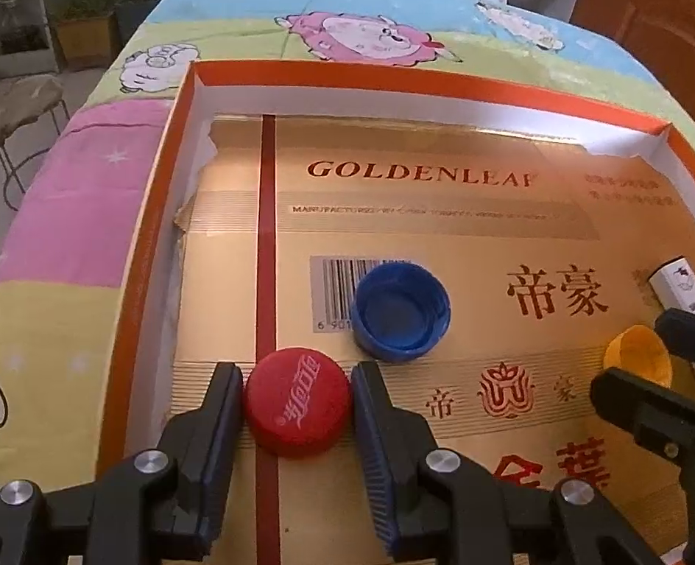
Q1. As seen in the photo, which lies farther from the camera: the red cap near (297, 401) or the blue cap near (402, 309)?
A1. The farther one is the blue cap.

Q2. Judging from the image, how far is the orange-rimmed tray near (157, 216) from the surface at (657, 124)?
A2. Around 29.6cm, point to point.

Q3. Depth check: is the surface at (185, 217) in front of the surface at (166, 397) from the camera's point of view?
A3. no

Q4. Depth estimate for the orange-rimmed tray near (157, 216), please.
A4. Close to 13.9cm.

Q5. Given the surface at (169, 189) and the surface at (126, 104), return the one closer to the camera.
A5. Pretty sure it's the surface at (169, 189).

